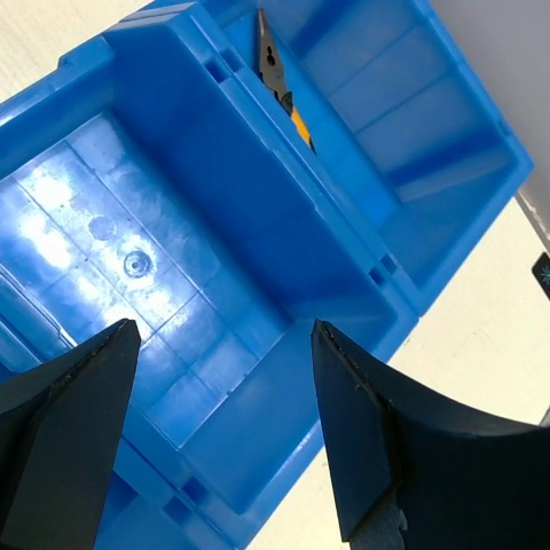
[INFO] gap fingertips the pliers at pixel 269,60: 279 millimetres
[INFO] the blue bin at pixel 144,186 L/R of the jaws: left
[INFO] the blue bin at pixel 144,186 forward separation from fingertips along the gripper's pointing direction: 165 millimetres
